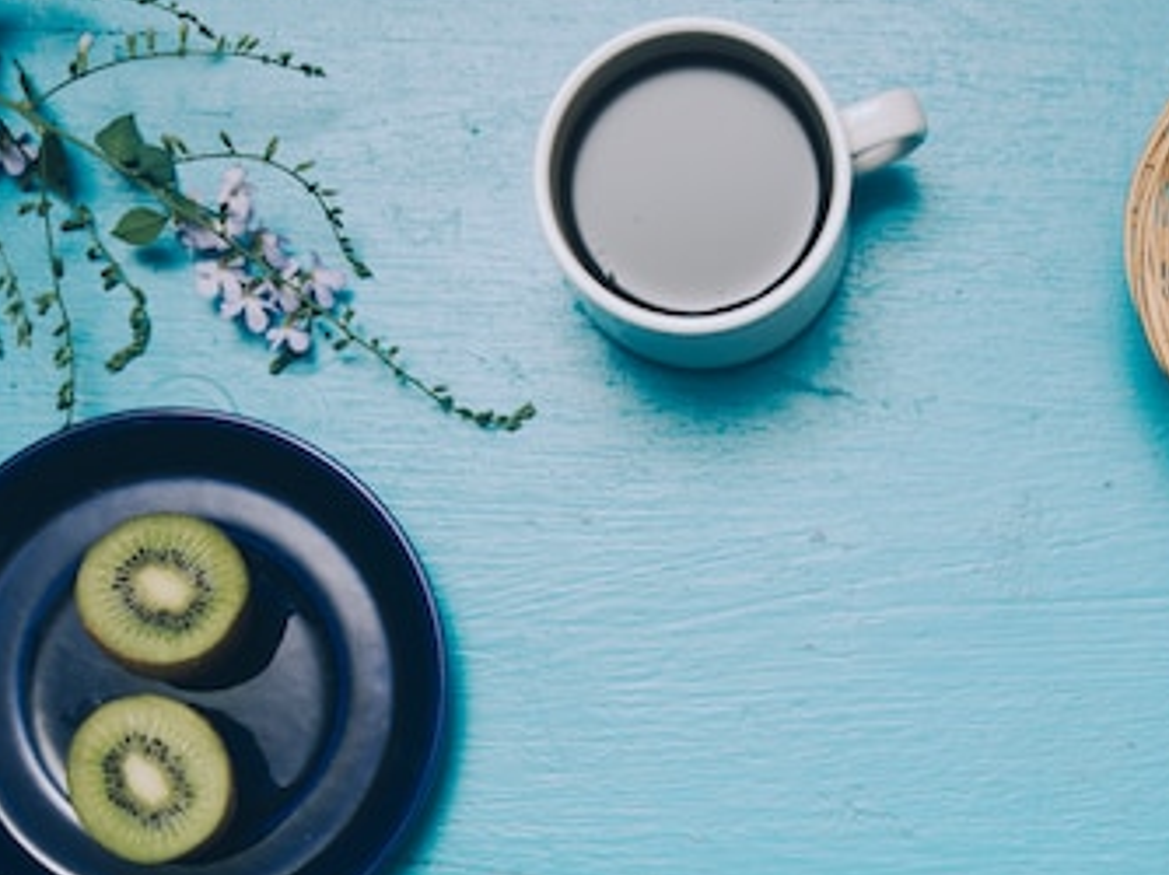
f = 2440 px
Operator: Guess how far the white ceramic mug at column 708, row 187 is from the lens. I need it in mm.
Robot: approx. 716 millimeters
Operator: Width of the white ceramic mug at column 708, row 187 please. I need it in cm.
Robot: approx. 10.2 centimeters
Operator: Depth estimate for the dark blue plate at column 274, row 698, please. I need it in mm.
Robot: approx. 738 millimeters
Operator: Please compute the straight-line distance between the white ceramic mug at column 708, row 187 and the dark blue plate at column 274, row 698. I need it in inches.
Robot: approx. 7.9 inches
